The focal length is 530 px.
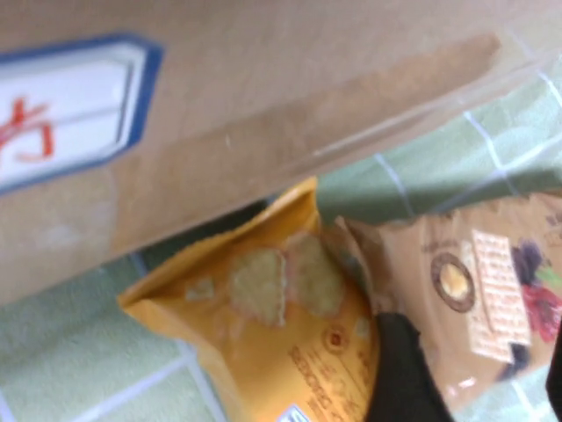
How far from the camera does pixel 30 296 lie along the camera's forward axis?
16.1 cm

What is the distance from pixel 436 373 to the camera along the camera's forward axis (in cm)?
16.5

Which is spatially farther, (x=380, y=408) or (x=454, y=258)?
(x=454, y=258)

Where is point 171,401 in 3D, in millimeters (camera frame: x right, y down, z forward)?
(-33, 57, 165)

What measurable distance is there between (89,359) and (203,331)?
4.2 centimetres

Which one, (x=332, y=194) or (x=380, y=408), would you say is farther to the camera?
(x=332, y=194)

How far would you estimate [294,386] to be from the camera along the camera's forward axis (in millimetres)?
142

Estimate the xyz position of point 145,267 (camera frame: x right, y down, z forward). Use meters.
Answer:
(-0.043, 0.016, 0.174)

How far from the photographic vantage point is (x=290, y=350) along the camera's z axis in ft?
0.476

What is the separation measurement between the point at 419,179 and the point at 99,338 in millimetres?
138

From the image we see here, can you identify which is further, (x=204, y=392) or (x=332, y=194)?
(x=332, y=194)

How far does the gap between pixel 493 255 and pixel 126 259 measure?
12.6 cm

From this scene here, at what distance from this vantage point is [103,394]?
0.523ft

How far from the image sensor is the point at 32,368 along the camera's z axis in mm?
156

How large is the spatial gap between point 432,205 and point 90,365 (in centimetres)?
14.3

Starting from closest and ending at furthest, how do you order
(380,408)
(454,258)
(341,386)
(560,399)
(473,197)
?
(380,408), (560,399), (341,386), (454,258), (473,197)

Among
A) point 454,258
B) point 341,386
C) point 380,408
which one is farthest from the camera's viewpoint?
point 454,258

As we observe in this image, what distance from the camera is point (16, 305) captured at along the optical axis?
6.26 inches

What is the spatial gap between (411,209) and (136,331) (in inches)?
4.58

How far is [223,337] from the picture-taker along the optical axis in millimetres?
143

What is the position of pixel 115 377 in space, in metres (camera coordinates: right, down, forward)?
(-0.049, 0.048, 0.162)

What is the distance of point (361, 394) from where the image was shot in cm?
15.1

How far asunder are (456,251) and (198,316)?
9.1 cm
